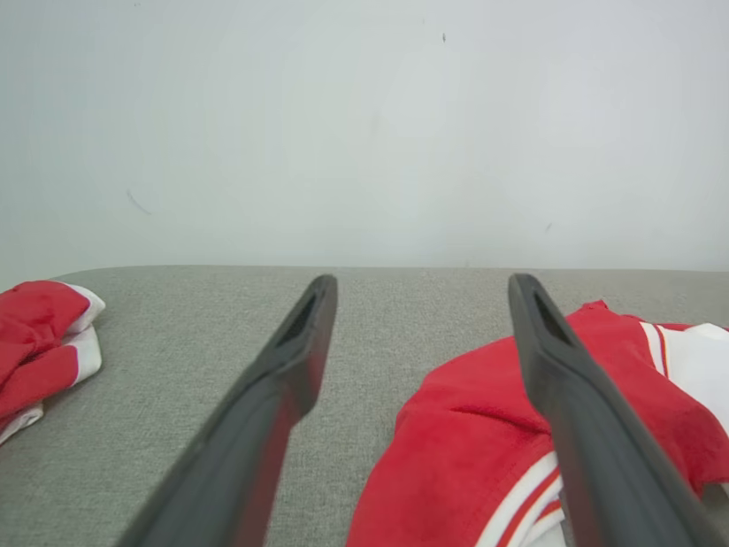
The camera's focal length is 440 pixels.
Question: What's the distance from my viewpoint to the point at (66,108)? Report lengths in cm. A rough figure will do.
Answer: 53 cm

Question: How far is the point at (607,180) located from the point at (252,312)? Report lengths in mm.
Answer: 499 mm

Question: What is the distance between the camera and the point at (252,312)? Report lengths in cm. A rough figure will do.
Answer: 36 cm

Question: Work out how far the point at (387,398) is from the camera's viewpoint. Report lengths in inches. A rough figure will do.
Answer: 10 in

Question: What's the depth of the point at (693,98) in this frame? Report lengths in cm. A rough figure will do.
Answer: 51 cm

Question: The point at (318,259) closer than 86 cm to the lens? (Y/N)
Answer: Y

